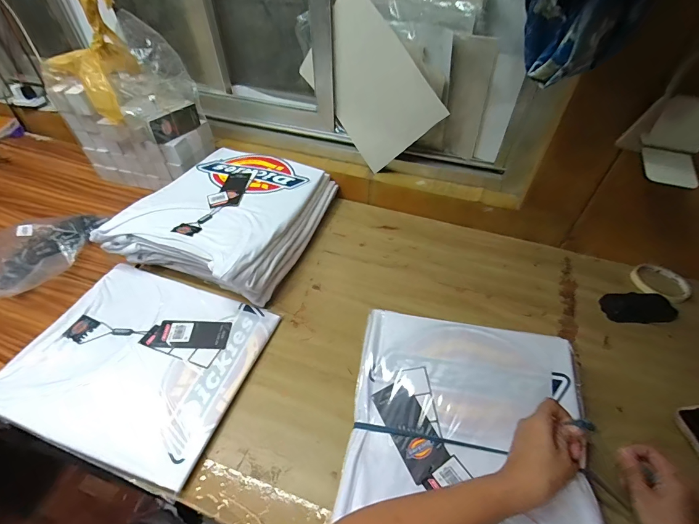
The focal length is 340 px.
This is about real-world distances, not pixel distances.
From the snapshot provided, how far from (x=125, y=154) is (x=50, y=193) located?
0.226 meters

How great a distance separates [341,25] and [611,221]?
0.719m

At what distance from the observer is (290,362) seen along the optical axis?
51.7 centimetres

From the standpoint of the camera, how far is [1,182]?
840 millimetres

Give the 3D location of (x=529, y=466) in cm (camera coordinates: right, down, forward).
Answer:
(17.0, 19.3, 32.4)

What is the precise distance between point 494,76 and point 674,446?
58.9cm

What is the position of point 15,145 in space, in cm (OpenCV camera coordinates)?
(-93.3, -32.6, 96.0)

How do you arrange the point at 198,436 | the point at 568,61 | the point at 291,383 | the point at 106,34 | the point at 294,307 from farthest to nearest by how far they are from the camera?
the point at 106,34 → the point at 294,307 → the point at 291,383 → the point at 198,436 → the point at 568,61

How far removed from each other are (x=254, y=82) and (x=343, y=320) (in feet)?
2.111

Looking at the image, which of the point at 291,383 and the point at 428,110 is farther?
the point at 428,110

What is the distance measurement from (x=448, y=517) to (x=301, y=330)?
0.326 meters

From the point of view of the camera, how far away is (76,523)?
106.6cm

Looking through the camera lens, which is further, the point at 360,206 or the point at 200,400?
the point at 360,206

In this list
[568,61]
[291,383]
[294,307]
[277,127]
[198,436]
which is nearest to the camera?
[568,61]

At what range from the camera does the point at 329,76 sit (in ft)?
2.259

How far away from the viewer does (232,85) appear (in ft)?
2.746

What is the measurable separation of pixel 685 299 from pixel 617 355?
18.7cm

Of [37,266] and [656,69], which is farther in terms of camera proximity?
[37,266]

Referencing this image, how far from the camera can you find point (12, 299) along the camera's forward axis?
605 millimetres

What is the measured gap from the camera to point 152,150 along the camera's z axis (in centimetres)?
72.8

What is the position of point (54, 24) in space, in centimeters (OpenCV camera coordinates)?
(-68.6, -55.1, 79.8)

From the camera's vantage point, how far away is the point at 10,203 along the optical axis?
784 mm

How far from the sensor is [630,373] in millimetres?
513
